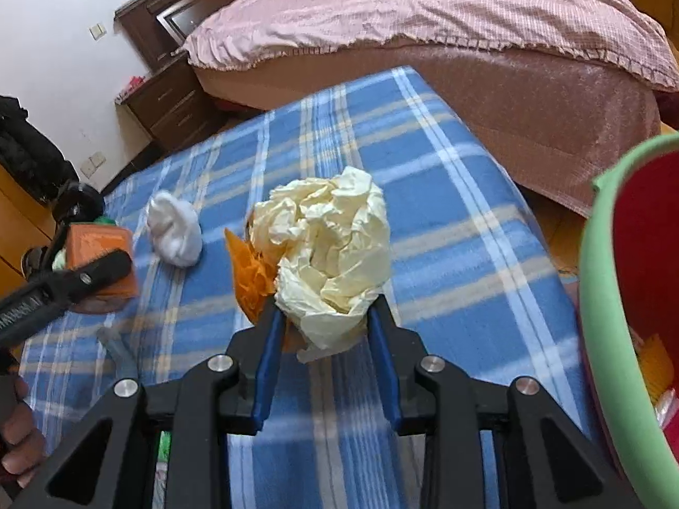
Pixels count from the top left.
Is the width of the cream crumpled paper wad above 0.1 m? Reply YES or NO. NO
